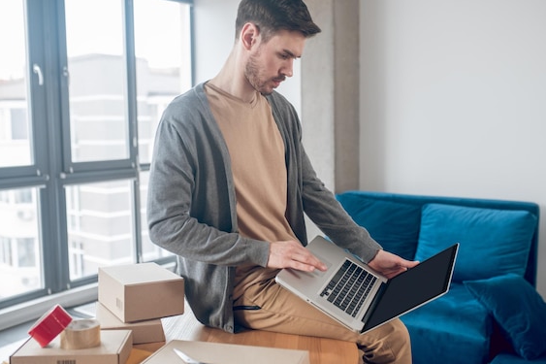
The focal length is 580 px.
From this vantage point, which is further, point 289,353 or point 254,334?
point 254,334

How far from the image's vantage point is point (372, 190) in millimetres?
4010

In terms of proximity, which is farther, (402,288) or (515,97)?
(515,97)

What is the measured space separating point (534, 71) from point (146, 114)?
2742 mm

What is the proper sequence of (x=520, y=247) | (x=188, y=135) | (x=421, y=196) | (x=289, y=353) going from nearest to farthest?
(x=289, y=353), (x=188, y=135), (x=520, y=247), (x=421, y=196)

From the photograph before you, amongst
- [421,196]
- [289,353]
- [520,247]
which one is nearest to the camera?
[289,353]

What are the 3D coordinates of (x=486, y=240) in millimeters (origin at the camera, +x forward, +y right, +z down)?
(3028, 1123, 306)

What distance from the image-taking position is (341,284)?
5.02 ft

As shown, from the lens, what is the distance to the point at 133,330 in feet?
4.88

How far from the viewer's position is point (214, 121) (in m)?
1.60

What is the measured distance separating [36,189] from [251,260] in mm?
2674

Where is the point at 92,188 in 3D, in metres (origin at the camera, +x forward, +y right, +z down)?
(4.08, -1.26, 0.05)

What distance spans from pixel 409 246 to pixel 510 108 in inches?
40.0

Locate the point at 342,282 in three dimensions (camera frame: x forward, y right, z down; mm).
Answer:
(1543, 187, 269)

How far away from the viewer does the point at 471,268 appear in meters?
3.04

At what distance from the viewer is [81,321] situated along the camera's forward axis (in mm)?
1384

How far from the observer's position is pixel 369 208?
348 centimetres

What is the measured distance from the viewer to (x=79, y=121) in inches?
154

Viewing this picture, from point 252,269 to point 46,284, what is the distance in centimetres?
257

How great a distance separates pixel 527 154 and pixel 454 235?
0.72 metres

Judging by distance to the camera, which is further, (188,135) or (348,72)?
(348,72)

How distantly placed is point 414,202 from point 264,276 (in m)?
2.09

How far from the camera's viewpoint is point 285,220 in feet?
5.77
